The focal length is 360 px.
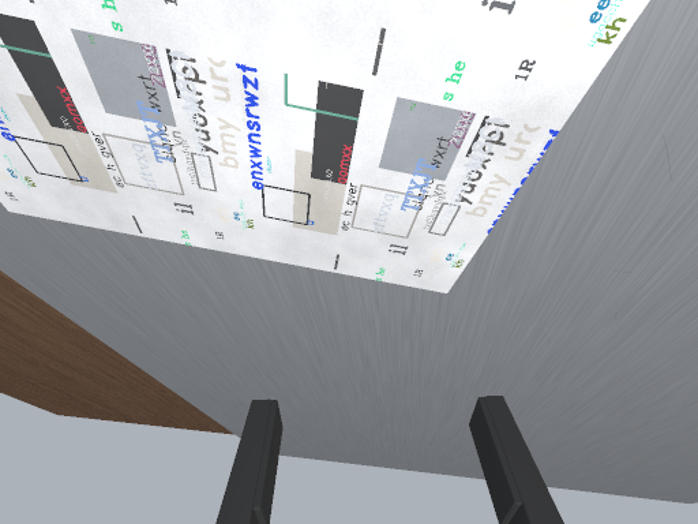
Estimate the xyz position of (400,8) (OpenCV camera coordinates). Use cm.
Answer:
(1.7, -8.5, 12.1)

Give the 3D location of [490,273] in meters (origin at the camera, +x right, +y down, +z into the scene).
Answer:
(0.089, 0.007, 0.225)

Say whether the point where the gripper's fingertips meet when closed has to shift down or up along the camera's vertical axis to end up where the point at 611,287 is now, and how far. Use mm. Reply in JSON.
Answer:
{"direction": "up", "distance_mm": 32}

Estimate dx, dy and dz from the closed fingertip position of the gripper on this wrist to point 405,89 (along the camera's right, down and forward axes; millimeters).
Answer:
(13, -116, 27)

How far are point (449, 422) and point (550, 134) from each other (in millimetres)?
433

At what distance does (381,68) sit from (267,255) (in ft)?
0.460

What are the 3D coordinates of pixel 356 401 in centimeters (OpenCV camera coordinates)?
(1.0, 18.1, 46.2)

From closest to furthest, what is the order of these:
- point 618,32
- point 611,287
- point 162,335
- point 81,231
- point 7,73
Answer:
point 618,32 < point 7,73 < point 611,287 < point 81,231 < point 162,335

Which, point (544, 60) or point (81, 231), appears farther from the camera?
point (81, 231)

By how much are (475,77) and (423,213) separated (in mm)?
72

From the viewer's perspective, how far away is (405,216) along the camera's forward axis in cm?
19.5

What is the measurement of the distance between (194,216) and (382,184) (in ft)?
0.383

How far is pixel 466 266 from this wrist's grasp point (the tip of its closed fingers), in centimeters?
13.4

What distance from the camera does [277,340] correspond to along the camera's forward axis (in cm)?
34.3

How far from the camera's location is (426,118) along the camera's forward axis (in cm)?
15.0

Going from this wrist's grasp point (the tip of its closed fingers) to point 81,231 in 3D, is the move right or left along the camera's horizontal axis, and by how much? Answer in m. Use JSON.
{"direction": "left", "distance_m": 0.191}

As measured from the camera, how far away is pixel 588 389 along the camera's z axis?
1.132 ft

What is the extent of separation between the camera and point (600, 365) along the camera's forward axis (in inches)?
11.92

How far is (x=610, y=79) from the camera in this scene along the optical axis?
0.427 feet

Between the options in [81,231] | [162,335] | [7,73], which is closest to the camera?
[7,73]

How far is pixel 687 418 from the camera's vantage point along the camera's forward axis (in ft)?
1.218

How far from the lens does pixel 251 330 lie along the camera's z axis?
333 mm

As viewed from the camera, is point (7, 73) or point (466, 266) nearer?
point (7, 73)

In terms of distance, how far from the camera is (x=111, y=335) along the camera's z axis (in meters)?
0.384

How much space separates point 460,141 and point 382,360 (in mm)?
246

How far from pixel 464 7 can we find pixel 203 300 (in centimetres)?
26.8
